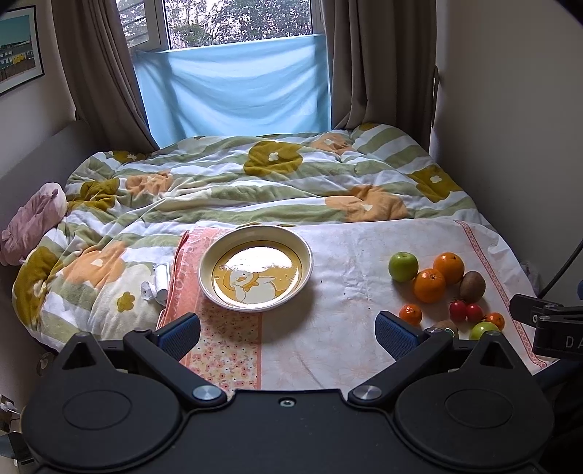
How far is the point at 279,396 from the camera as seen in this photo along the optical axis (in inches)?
2.49

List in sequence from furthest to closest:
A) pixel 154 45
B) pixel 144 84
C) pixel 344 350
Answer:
1. pixel 144 84
2. pixel 154 45
3. pixel 344 350

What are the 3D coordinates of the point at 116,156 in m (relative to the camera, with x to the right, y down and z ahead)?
(-0.960, -0.539, 1.235)

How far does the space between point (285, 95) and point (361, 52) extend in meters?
0.555

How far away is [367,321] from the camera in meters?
0.400

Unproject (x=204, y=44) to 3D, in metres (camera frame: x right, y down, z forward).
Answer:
(-0.482, -1.215, 1.182)

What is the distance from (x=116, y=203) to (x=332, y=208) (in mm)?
884

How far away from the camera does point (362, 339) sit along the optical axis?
377 millimetres

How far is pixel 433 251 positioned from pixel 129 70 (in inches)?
66.87

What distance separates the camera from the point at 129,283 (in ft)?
2.394

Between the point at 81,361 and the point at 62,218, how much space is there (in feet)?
3.808

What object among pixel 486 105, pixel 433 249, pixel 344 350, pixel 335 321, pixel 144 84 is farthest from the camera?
pixel 144 84

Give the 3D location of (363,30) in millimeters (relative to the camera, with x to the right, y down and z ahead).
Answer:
(356, -1051, 928)

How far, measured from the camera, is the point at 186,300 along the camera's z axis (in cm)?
44.8

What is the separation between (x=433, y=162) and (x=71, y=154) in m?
1.849

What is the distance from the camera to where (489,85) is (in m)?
0.758

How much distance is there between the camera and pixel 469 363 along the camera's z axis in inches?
2.66

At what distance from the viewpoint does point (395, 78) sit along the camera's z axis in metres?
1.125

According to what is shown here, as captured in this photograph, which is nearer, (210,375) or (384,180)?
(210,375)

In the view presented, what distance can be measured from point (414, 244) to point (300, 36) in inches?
54.26

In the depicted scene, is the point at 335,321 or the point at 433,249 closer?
the point at 335,321

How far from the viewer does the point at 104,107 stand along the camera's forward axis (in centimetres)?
115.5

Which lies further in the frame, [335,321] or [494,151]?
[494,151]
